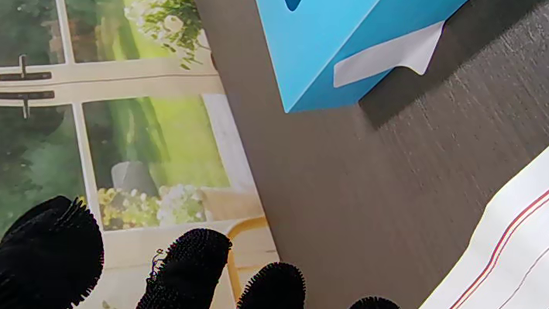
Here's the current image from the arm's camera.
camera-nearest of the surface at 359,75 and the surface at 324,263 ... the surface at 359,75
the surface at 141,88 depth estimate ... 57 cm
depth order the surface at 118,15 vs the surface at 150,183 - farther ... the surface at 118,15
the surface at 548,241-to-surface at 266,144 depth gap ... 29 cm
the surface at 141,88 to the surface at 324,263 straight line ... 34 cm
